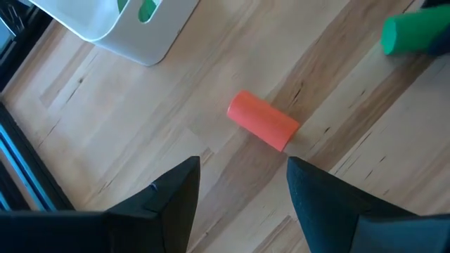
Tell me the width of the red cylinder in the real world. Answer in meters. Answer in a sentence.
That'd be about 0.029 meters.
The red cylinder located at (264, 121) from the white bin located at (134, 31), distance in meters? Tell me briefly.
Approximately 0.144 meters.
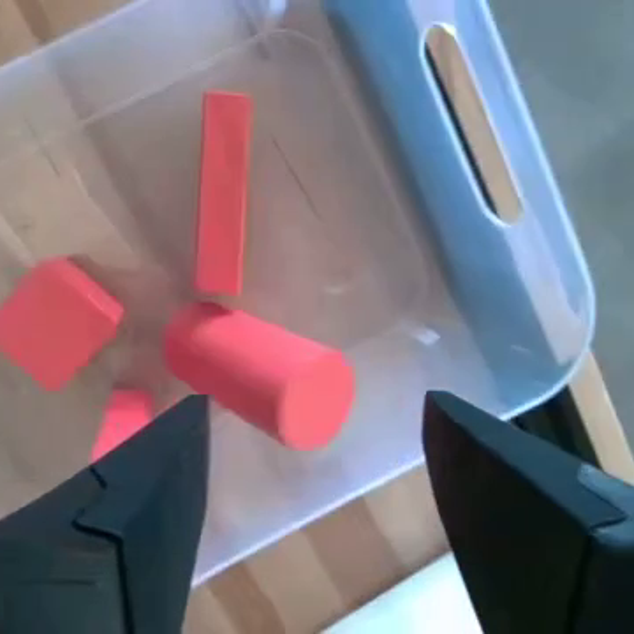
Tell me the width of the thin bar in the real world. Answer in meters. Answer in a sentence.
That'd be about 0.016 meters.
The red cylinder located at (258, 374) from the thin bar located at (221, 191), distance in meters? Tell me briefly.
Approximately 0.061 meters.
